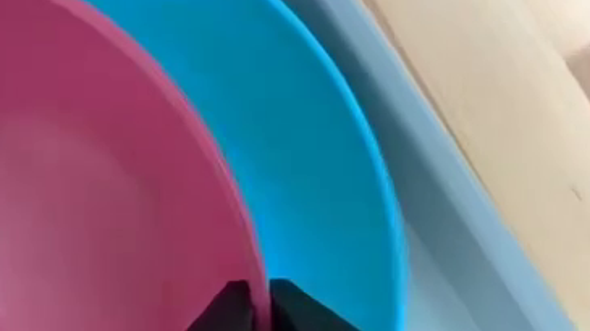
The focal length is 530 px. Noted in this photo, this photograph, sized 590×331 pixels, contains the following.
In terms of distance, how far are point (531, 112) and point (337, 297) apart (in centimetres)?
9.3

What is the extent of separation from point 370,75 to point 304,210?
5.5 centimetres

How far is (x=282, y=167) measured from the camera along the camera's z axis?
17.5 centimetres

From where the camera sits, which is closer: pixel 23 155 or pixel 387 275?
pixel 23 155

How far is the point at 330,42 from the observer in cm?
19.3

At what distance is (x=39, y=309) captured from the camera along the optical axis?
0.132 m

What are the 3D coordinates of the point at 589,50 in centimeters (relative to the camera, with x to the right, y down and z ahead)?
(9.7, -3.8, 19.4)

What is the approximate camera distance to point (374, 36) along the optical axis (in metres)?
0.193

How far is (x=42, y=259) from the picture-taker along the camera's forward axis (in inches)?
5.20

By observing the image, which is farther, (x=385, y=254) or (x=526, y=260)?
(x=526, y=260)

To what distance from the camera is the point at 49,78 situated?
0.377 feet

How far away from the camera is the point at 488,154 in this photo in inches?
7.59

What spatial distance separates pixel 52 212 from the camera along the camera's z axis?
131 mm

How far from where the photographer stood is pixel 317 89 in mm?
160

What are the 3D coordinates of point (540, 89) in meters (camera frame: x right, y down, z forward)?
(0.082, -0.025, 0.194)

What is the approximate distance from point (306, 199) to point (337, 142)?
0.074ft

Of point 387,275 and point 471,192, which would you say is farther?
point 471,192

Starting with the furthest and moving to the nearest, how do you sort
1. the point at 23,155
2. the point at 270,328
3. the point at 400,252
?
the point at 400,252 > the point at 23,155 > the point at 270,328

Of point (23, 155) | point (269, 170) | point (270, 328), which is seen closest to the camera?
point (270, 328)

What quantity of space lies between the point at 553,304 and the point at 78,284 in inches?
6.26

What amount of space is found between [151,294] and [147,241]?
0.014 metres

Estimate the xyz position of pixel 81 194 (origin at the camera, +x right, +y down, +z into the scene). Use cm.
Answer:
(-5.6, 0.7, 13.0)

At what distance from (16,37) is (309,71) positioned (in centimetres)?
8.1
